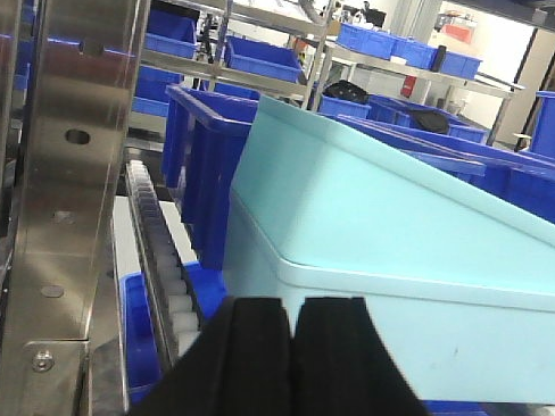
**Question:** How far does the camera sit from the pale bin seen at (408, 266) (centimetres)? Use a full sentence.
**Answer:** Along the camera's viewing axis, the pale bin seen at (408, 266) is 41.4 centimetres out.

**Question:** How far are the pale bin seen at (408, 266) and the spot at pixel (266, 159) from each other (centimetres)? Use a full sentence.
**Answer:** As the crow flies, the pale bin seen at (408, 266) to the spot at pixel (266, 159) is 13.9 centimetres.

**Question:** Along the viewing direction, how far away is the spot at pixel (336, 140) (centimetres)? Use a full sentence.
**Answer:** In camera coordinates, the spot at pixel (336, 140) has a depth of 37.5 centimetres.

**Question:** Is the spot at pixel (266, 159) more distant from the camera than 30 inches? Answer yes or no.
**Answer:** No.

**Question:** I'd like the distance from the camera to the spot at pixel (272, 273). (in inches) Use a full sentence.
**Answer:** Seen from the camera, the spot at pixel (272, 273) lies at a depth of 16.2 inches.

